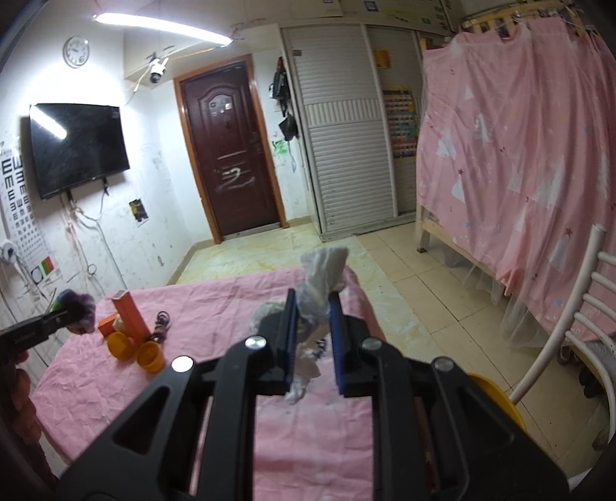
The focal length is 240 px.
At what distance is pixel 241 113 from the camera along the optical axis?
229.9 cm

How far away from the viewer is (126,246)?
1381mm

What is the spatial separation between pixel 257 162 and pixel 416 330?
7.555 feet

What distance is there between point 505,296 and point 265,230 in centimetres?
248.0

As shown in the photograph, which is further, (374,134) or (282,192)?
(282,192)

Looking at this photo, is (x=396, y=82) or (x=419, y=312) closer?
(x=419, y=312)

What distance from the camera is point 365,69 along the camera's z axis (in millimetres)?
1641

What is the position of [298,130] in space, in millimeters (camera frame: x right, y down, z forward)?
(-117, -939, 1826)

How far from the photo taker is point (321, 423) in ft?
0.52

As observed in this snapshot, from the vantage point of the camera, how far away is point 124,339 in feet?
0.80

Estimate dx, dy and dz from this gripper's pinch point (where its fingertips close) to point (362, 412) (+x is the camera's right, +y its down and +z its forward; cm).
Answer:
(4.3, 11.0, 3.3)

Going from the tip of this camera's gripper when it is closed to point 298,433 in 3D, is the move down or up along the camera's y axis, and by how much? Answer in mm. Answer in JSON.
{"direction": "down", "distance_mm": 123}

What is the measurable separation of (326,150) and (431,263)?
1.24 m

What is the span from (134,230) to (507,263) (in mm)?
2447

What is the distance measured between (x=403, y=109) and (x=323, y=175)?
1027mm

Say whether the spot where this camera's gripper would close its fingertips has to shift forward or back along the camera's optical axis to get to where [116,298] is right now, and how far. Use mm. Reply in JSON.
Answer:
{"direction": "forward", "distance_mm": 96}

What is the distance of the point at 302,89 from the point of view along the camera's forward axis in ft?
5.44

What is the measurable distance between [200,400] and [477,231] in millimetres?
1382

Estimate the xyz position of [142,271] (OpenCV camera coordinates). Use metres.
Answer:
(-1.348, 0.229, 1.521)

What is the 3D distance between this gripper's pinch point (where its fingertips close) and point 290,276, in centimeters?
24.0

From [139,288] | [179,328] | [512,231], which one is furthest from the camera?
[139,288]

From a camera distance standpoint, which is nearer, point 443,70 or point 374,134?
point 443,70

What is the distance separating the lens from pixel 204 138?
229.7 centimetres

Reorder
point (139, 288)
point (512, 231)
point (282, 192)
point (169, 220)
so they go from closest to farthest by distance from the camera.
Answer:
point (512, 231) < point (139, 288) < point (169, 220) < point (282, 192)

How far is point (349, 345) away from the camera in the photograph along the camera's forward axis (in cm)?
7.9

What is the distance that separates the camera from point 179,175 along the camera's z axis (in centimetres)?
232.4

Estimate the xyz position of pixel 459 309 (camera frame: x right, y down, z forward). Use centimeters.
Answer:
(83.8, 37.8, 112.0)
